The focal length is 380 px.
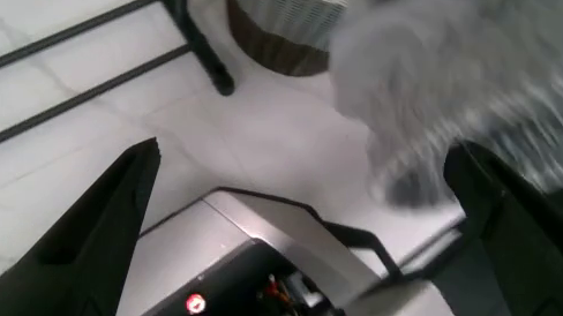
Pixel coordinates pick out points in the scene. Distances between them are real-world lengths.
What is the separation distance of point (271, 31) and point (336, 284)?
48.4 cm

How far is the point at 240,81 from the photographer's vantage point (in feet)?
2.900

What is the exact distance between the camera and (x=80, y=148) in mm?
767

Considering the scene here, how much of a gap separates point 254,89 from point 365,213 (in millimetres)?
402

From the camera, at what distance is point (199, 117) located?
844 mm

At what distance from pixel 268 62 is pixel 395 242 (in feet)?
1.741

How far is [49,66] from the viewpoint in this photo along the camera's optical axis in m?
0.780

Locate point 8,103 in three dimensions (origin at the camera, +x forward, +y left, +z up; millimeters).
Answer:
(746, 559, 112)

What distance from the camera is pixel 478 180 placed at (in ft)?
0.716

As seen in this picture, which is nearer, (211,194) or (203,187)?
(211,194)

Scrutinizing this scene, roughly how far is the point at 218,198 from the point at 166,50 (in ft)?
1.502

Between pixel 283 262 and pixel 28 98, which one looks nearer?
pixel 283 262

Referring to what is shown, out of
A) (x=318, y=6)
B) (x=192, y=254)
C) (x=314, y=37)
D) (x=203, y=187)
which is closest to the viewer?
(x=192, y=254)

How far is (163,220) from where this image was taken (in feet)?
1.780

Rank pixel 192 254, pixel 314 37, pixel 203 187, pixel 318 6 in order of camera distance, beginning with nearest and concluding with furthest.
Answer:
pixel 192 254
pixel 318 6
pixel 314 37
pixel 203 187

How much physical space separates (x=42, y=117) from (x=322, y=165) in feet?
2.024

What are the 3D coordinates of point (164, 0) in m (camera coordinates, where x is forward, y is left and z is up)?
(0.850, 0.269, 0.362)

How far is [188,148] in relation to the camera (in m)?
0.825

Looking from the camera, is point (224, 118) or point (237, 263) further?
point (224, 118)

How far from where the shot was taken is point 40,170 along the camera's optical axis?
0.740 metres

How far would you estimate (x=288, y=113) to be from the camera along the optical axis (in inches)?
35.45

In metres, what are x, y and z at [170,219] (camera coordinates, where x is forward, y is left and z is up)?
(0.538, 0.162, -0.090)

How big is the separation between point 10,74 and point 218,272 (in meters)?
0.619
